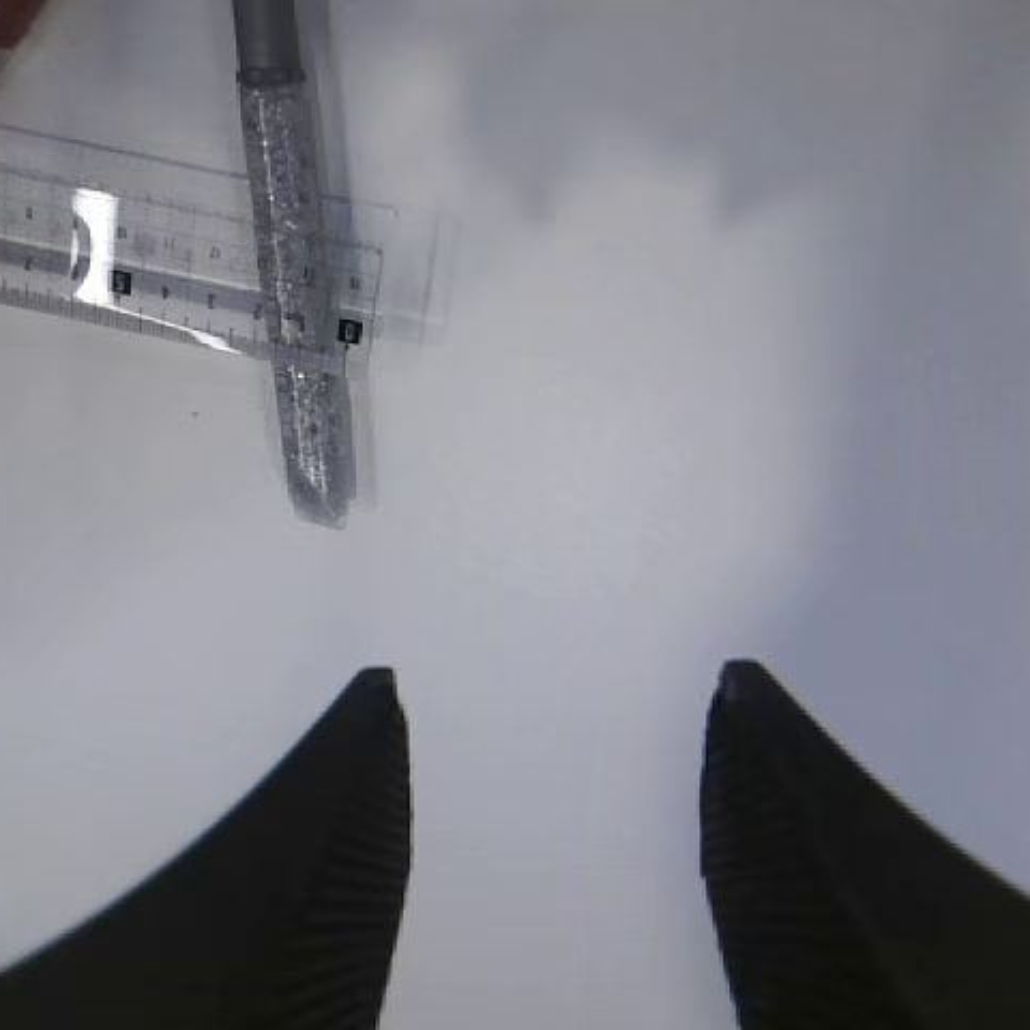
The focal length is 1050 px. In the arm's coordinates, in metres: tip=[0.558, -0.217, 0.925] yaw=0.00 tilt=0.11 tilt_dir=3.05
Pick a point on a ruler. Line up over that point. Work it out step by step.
Ruler: at (110, 237)
Going straight down, the gripper lands at: (600, 358)
Offset right in the picture ≈ -0.107 m
Offset up in the picture ≈ 0.026 m
Picture right, in the arm's axes = (cos(yaw), sin(yaw)) = (cos(0.00), sin(0.00)) = (1.000, 0.000)
Picture up, in the arm's axes = (-sin(yaw), cos(yaw)) = (0.000, 1.000)
Move = offset right × picture right + offset up × picture up = -0.107 × (1.000, 0.000) + 0.026 × (0.000, 1.000) = (-0.107, 0.026) m
Target = tip + move = (0.558, -0.217) + (-0.107, 0.026) = (0.451, -0.191) m
Distance to move = √((-0.107)² + 0.026²) = 0.110 m
Already lined up (within 0.02 m)? 0.110 ≥ 0.02, so no
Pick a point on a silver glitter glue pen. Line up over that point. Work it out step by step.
Silver glitter glue pen: at (277, 112)
Going straight down, the gripper lands at: (600, 358)
Offset right in the picture ≈ -0.066 m
Offset up in the picture ≈ 0.052 m
Picture right, in the arm's axes = (cos(yaw), sin(yaw)) = (cos(0.00), sin(0.00)) = (1.000, 0.000)
Picture up, in the arm's axes = (-sin(yaw), cos(yaw)) = (0.000, 1.000)
Move = offset right × picture right + offset up × picture up = -0.066 × (1.000, 0.000) + 0.052 × (0.000, 1.000) = (-0.066, 0.052) m
Target = tip + move = (0.558, -0.217) + (-0.066, 0.052) = (0.492, -0.165) m
Distance to move = √((-0.066)² + 0.052²) = 0.084 m
Already lined up (within 0.02 m)? 0.084 ≥ 0.02, so no
